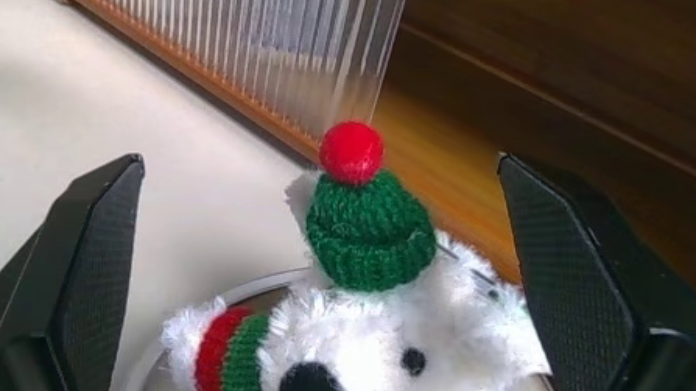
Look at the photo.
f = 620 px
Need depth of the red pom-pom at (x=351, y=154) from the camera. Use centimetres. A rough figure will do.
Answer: about 14 centimetres
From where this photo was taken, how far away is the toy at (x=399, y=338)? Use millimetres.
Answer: about 148 millimetres
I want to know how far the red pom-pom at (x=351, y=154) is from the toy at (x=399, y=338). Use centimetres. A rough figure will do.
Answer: about 5 centimetres
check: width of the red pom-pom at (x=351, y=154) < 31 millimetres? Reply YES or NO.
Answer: YES
